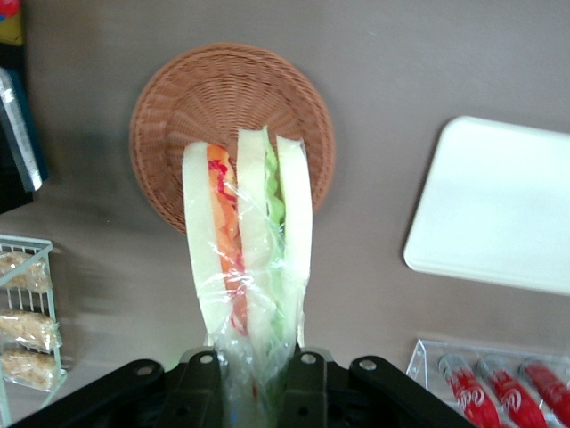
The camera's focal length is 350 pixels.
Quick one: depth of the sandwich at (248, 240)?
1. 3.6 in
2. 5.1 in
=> 2
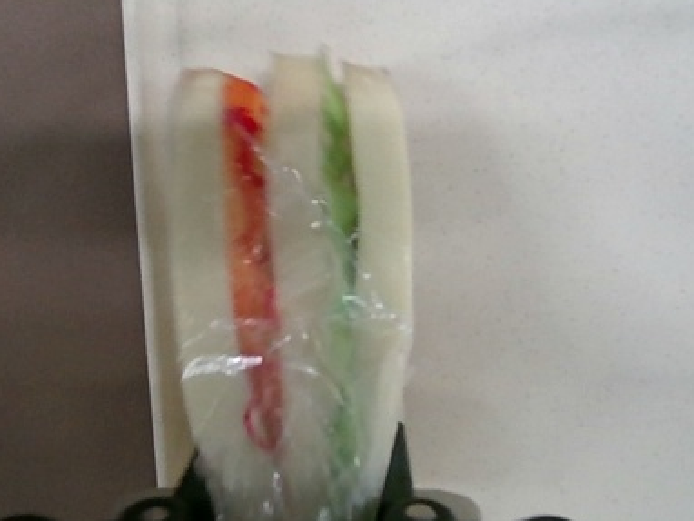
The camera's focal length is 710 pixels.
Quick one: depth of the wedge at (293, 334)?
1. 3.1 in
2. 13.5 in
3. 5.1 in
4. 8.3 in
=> 3
